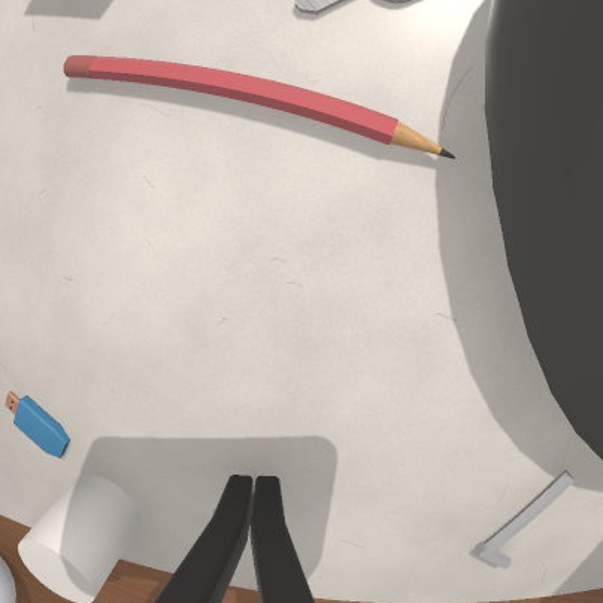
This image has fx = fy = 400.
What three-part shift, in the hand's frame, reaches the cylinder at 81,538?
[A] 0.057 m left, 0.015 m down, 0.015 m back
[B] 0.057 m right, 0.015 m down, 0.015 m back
[A] 0.057 m left, 0.015 m down, 0.015 m back
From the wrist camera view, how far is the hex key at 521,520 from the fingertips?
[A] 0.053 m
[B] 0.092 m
[B] 0.092 m
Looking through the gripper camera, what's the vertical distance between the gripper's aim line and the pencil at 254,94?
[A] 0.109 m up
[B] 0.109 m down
[A] 0.109 m up
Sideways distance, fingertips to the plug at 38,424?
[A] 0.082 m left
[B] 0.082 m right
[A] 0.082 m left
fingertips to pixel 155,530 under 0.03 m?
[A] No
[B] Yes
[A] No
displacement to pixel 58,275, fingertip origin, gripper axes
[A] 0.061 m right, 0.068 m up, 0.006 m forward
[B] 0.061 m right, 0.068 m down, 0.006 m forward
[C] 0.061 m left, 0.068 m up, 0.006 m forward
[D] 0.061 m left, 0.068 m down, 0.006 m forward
[C] 0.061 m left, 0.068 m up, 0.006 m forward
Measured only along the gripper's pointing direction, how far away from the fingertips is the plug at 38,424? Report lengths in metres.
0.009 m
